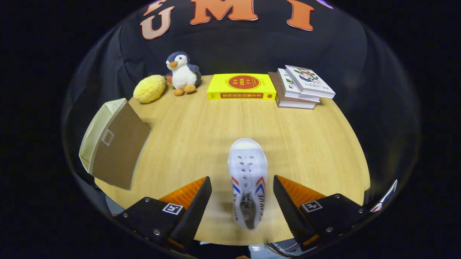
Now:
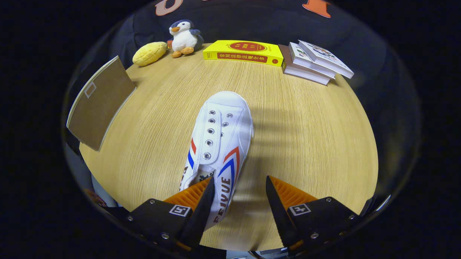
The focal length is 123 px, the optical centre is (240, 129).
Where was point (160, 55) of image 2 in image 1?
[161, 91]
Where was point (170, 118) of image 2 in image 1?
[202, 161]
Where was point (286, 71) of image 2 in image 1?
[280, 105]
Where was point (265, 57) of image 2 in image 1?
[262, 93]
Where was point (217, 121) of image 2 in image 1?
[245, 163]
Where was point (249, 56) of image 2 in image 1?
[248, 94]
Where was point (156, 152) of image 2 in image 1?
hidden
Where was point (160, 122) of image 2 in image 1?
[193, 164]
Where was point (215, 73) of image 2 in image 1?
[224, 115]
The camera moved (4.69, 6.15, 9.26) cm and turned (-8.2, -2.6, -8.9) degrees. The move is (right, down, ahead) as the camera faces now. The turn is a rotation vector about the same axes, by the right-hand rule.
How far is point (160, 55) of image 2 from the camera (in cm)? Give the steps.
In image 1: (161, 91)
Lens distortion: too large to triangulate
Estimated depth ≈ 36.5 cm
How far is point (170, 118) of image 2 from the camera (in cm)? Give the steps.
In image 1: (202, 161)
Lens distortion: too large to triangulate
Estimated depth ≈ 22.4 cm
